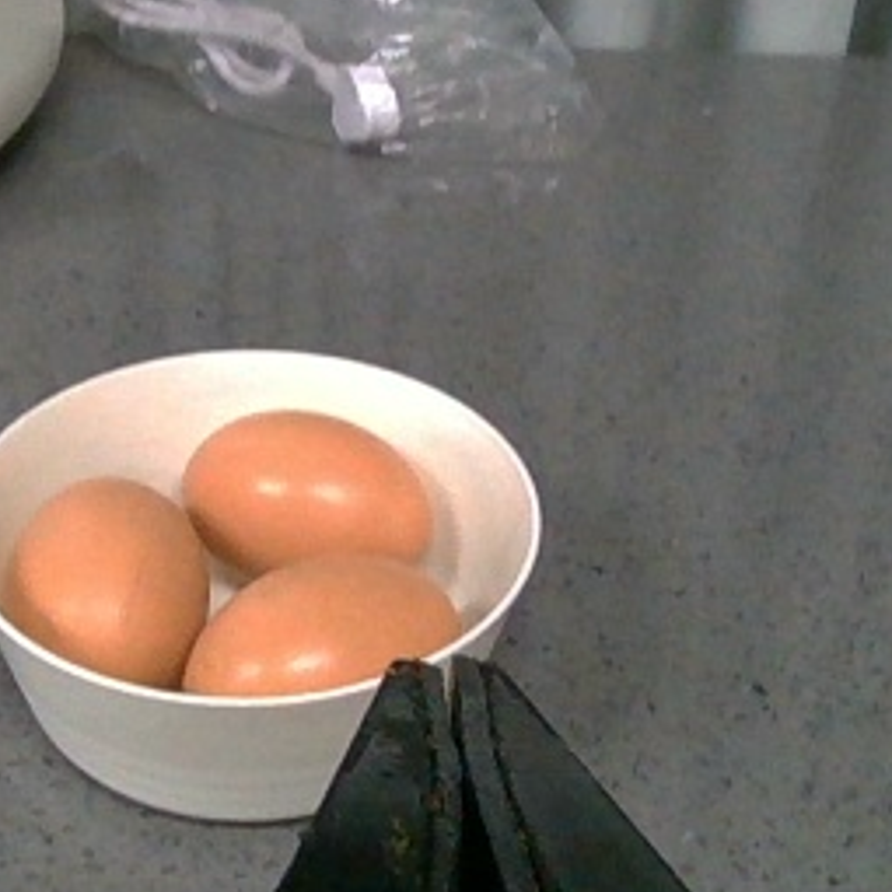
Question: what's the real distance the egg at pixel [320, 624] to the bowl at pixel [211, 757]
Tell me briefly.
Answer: ~3.1 cm

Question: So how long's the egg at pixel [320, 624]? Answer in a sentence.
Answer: My estimate is 5.1 cm.

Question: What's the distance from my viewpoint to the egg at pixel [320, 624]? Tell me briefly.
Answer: Roughly 25.7 cm from the viewpoint.

